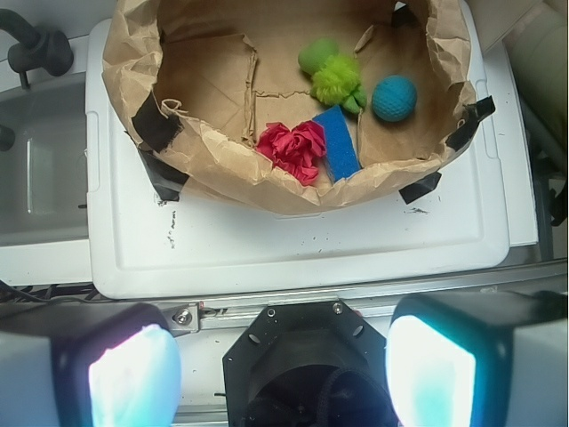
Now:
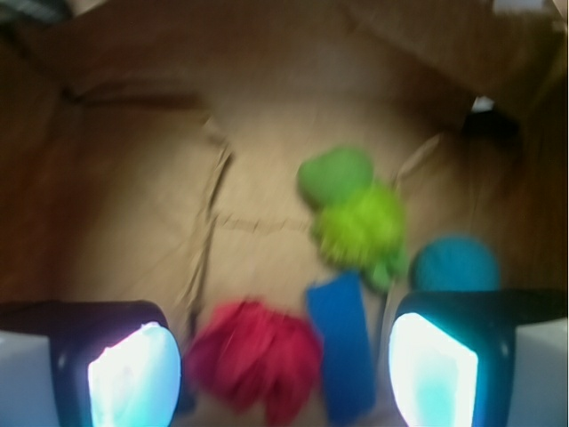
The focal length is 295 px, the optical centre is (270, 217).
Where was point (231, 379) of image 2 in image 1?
[280, 148]
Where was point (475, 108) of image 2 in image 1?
[395, 9]
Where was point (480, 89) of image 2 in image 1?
out of view
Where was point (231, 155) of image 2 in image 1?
[258, 59]
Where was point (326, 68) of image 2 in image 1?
[305, 0]
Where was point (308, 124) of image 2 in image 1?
[300, 35]
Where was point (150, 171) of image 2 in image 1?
[214, 73]
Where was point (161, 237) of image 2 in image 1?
[226, 108]
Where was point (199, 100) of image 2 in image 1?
[235, 30]
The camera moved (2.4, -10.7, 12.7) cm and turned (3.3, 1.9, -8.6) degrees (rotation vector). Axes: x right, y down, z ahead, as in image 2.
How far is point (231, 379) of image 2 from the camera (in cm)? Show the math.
Same point in image 1: (280, 148)
Lens distortion: small
Without the rotation = (280, 148) rotated by (-3.3, -1.9, 8.6) degrees = (279, 167)
Shift in y = 167 - 379 = -212 px
Pixels from centre = 167 - 217 = -50 px
Depth = (focal length * move down - pixels from centre * move ahead) / shift = (295 * (-10.7) - (-50) * 12.7) / (-212) = (-3156.5 - (-635)) / (-212) = -2521.5 / (-212) = 11.9 cm
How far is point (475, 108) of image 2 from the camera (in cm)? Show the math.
Same point in image 1: (395, 9)
Lens distortion: too large to triangulate
Estimated depth ≈ 16.3 cm
